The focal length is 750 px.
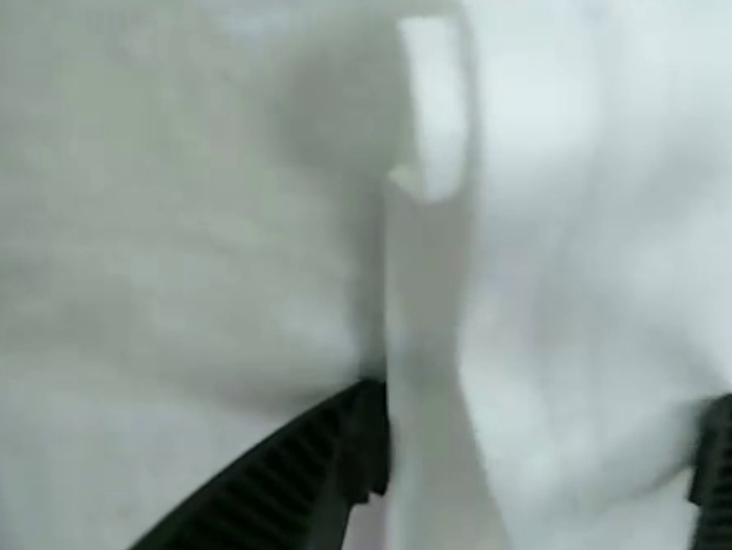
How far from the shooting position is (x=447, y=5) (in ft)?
0.390

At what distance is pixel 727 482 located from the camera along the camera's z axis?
0.333ft

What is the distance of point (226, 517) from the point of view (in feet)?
0.319

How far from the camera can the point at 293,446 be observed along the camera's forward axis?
0.112m

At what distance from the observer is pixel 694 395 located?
0.134 m

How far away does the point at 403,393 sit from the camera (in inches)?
5.46

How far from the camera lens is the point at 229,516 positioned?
3.83 inches
